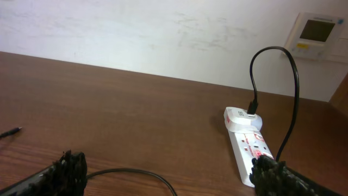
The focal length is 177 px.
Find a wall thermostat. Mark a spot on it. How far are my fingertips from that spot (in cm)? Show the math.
Where the fingertips would meet: pixel (172, 162), depth ≈ 9.5 cm
Wall thermostat: pixel (318, 33), depth ≈ 51.7 cm
Forward = object depth − fingertip depth = 51.7 − 9.5 = 42.2 cm
Right of the fingertips ≈ 43.2 cm
Down from the fingertips ≈ -22.5 cm
Total distance = √(forward² + right² + down²) = √(42.2² + 43.2² + (-22.5)²) = 64.4 cm
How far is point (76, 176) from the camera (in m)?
0.084
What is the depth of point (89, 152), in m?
0.301
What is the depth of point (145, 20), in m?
0.543
